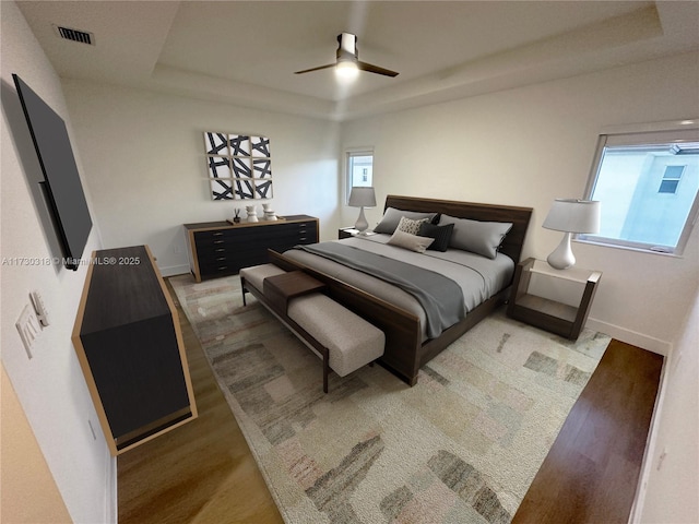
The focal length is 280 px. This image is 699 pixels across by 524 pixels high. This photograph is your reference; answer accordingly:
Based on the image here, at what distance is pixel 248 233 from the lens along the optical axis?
4051 mm

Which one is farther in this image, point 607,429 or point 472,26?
point 472,26

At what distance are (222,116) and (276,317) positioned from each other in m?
3.05

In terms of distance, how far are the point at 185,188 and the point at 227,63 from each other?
1.72 meters

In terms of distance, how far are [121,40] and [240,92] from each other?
1.64 m

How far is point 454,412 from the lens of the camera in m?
1.83

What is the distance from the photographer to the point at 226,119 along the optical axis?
395cm

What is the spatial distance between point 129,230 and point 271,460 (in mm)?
3494

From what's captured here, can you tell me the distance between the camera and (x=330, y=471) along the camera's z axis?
1.47 metres

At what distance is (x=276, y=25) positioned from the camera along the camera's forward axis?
7.16ft

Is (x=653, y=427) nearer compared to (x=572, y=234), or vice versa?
(x=653, y=427)

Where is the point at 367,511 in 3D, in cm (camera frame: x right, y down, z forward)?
(8, 115, 130)

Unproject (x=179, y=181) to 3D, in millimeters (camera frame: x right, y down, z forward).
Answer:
(-2306, -1090, 3807)

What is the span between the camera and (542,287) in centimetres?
313

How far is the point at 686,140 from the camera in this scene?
2.17m

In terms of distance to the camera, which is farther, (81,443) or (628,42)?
(628,42)

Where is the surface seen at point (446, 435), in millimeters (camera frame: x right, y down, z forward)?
(577, 1034, 1674)

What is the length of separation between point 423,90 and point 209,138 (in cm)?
285

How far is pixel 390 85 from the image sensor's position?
3.59 meters

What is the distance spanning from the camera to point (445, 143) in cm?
369

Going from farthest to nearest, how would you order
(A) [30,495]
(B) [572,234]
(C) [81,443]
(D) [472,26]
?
(B) [572,234] → (D) [472,26] → (C) [81,443] → (A) [30,495]

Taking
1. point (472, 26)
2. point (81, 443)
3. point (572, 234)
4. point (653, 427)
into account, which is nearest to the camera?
point (81, 443)

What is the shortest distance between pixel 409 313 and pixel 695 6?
7.82ft
